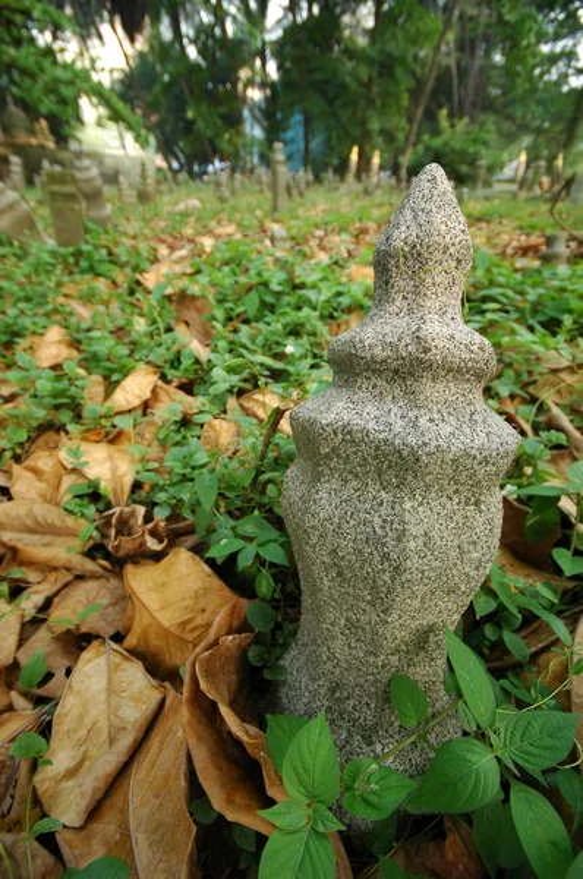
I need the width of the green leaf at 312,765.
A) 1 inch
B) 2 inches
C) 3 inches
A) 1 inch
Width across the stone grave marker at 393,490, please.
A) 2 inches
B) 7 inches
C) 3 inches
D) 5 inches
D) 5 inches
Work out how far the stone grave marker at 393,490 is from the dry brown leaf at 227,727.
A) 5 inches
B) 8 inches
B) 8 inches
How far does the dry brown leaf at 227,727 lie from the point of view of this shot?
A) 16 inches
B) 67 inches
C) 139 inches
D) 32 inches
A) 16 inches
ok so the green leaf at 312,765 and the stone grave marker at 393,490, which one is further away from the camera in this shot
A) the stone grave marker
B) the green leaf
A) the stone grave marker
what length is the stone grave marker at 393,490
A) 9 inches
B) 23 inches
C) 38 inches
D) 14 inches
D) 14 inches
